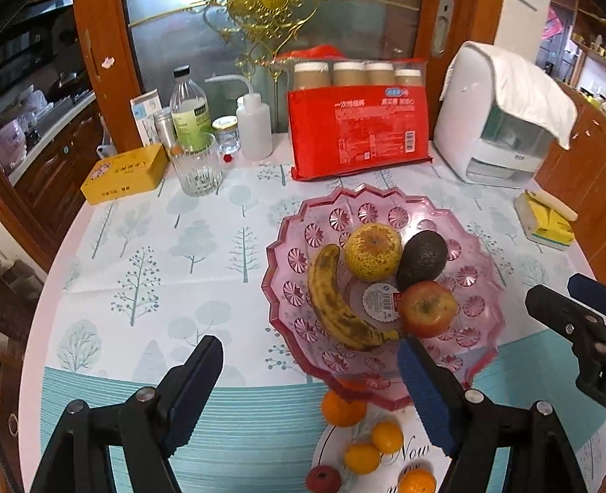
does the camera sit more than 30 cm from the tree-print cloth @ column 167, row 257 Yes
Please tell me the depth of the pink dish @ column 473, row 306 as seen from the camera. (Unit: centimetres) 27.3 cm
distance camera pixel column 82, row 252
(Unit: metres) 0.370 m
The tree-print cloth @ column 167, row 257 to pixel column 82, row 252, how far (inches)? 7.8 in
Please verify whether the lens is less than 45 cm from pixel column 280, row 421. Yes
